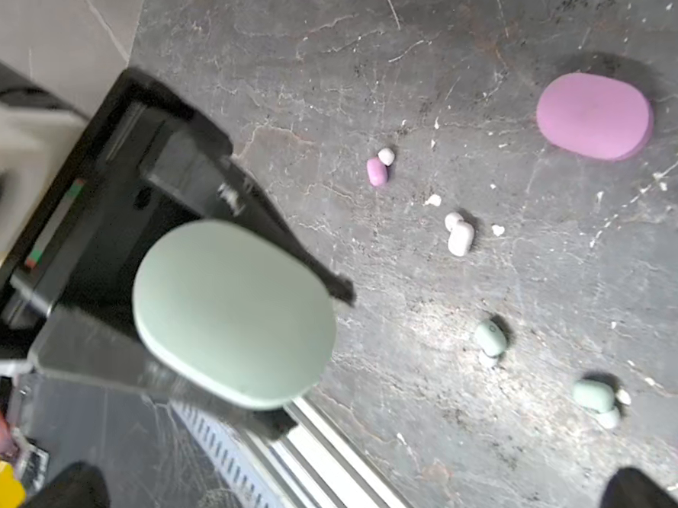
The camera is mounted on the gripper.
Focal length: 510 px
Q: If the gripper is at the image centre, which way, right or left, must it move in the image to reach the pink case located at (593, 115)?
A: Right
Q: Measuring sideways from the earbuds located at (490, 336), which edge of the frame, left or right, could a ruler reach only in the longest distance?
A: Left
